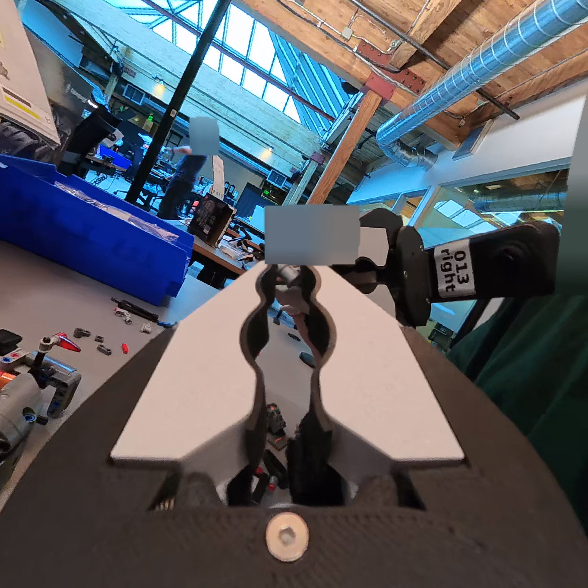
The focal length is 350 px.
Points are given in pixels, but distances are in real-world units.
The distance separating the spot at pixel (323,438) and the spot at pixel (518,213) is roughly 448 centimeters.
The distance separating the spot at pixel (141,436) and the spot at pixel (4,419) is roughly 17 centimeters.
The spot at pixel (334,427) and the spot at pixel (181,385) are 3 centimeters apart.
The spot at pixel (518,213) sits 376 centimeters from the camera.
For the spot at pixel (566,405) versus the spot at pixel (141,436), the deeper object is the spot at pixel (566,405).
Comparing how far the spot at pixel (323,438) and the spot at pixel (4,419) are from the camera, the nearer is the spot at pixel (323,438).
